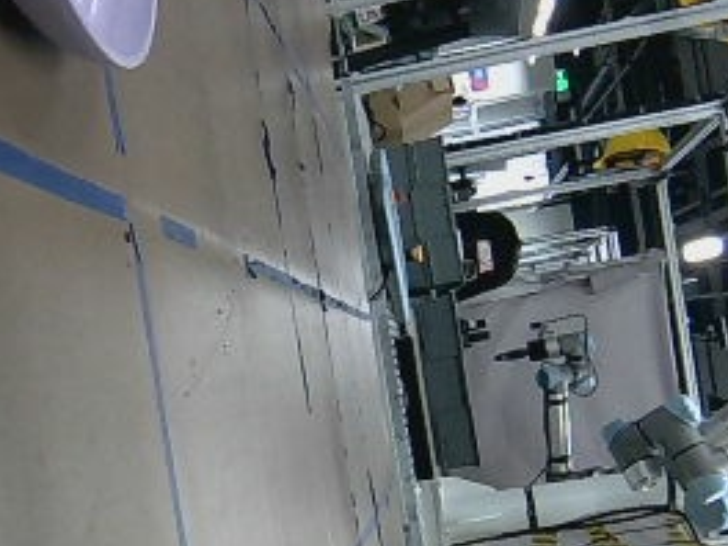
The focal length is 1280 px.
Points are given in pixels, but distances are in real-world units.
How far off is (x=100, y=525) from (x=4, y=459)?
7.9 cm

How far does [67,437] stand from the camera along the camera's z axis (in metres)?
0.361

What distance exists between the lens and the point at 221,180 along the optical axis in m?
0.736

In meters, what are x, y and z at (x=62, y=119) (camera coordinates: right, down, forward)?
(-0.099, -0.051, 0.419)

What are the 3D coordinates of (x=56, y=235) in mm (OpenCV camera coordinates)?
(-94, -12, 388)

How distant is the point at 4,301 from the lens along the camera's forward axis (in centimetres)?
33.0

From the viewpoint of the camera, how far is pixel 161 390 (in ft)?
1.621

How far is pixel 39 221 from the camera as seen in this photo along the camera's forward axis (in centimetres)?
37.4

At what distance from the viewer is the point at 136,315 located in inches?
18.64

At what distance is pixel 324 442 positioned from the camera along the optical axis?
3.341 feet

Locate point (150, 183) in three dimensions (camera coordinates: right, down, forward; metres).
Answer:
(-0.090, -0.038, 0.537)

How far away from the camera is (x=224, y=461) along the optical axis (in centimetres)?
59.2

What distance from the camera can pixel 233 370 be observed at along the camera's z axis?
661 mm
